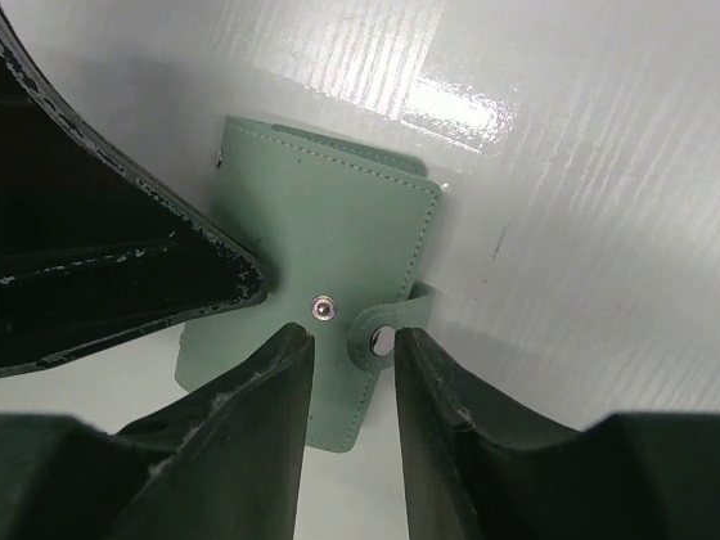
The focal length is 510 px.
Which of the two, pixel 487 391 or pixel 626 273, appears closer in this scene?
pixel 487 391

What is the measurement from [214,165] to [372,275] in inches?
2.84

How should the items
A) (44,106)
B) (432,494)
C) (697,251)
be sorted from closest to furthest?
(432,494) → (44,106) → (697,251)

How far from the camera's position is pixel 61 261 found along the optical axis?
122mm

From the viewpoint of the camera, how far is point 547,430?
2.80 inches

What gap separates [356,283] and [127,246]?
2.80 inches

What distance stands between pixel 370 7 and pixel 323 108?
36 millimetres

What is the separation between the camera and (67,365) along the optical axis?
20.7 centimetres

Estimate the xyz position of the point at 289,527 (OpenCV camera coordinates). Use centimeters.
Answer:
(-1.5, 5.6, 10.8)

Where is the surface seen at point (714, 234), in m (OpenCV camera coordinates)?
(0.122, -0.012, 0.169)

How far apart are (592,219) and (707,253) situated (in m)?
0.042

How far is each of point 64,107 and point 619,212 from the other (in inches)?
6.58

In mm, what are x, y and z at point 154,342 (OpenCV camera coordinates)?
(-82, 29, 200)

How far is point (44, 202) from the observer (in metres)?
0.116

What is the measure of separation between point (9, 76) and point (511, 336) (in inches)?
6.45

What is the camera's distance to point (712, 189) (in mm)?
166

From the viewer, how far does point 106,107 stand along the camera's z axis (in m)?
0.184

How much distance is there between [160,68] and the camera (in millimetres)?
179

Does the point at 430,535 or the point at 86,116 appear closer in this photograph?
the point at 430,535

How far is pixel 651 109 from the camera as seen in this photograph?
163 millimetres

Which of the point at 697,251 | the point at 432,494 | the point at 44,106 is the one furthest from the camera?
the point at 697,251

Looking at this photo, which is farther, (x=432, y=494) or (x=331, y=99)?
(x=331, y=99)

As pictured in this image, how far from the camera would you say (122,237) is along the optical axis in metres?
0.130
